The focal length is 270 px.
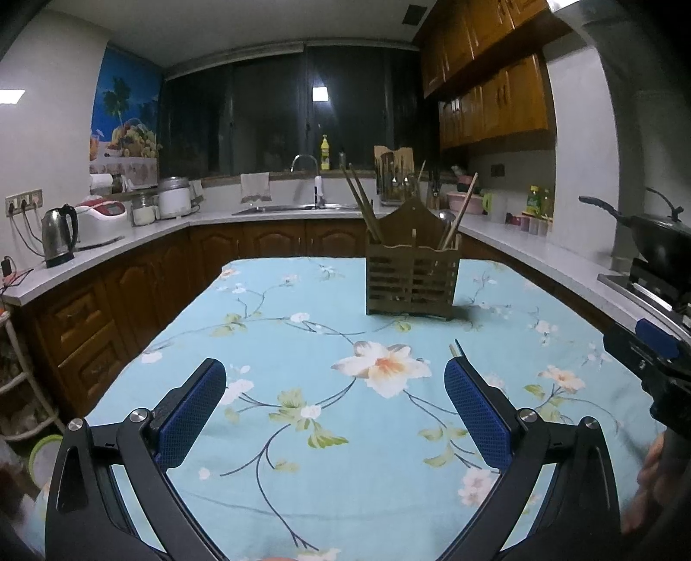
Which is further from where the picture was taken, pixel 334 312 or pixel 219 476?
pixel 334 312

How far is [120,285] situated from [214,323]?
83.2 centimetres

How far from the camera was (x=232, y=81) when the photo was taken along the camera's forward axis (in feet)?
5.53

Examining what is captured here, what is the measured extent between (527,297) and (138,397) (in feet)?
2.29

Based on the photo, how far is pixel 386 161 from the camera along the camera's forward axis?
1605mm

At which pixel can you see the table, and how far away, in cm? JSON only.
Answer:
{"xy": [268, 453], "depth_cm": 18.9}

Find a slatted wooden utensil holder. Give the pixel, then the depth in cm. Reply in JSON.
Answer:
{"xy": [413, 283], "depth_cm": 40.3}

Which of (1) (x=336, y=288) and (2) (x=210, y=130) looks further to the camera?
(2) (x=210, y=130)

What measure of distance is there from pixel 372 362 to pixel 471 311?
9.18 inches

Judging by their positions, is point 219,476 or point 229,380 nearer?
point 219,476

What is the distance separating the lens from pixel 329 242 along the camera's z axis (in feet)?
4.70

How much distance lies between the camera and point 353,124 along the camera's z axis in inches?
71.57

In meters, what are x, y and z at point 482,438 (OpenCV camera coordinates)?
(0.050, 0.052, 0.068)

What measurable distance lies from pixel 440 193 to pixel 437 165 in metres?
0.32

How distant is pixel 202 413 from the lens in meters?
0.08

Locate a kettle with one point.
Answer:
(58,235)

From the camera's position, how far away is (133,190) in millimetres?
1437

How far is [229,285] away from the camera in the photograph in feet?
1.82

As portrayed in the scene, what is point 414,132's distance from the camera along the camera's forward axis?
180.2cm

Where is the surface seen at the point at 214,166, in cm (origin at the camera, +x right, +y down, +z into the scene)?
(-100.1, -99.0, 194.1)
